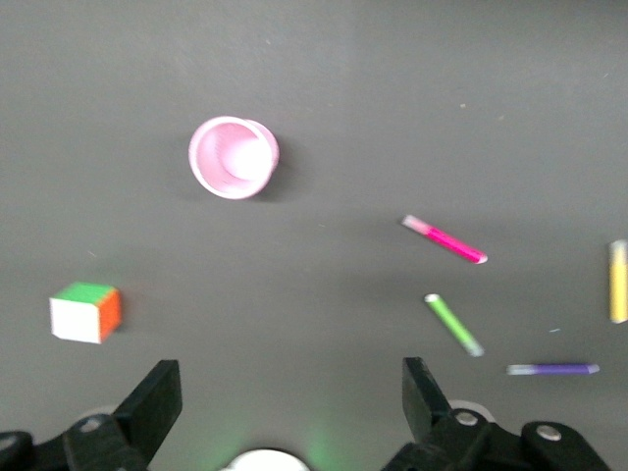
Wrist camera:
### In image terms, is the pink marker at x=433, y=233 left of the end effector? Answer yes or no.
no

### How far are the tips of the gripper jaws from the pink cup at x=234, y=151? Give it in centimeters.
about 39.4 cm

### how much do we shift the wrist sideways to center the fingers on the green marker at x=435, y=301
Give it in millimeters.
right 185 mm

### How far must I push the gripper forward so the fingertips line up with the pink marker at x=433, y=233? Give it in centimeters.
about 37.8 cm

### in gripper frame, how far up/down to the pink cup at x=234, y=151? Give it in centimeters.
up 14.8 cm

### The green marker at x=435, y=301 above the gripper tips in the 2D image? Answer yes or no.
yes

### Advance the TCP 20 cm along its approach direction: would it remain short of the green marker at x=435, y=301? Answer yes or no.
yes

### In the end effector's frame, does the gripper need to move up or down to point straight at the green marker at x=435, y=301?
down

